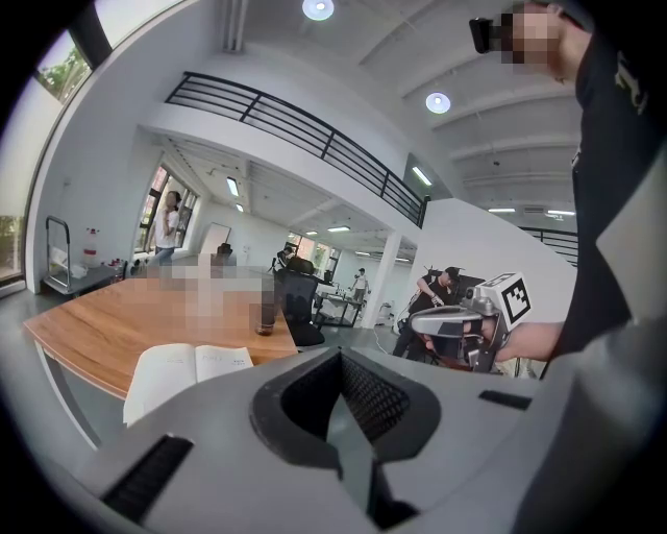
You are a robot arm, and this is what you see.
In the depth comparison of the surface at (220, 169) and the surface at (451, 309), the closer one is the surface at (451, 309).
From where the picture was taken, the surface at (260, 160) is about 1.93 metres away.
From the viewpoint of this photo, the surface at (443, 205) is 3.49 metres away.
The surface at (250, 184) has a depth from the camera of 3.50 metres.
The surface at (243, 184) sits 3.42 metres from the camera.
The range from the camera to the surface at (441, 239) is 3.39 metres.
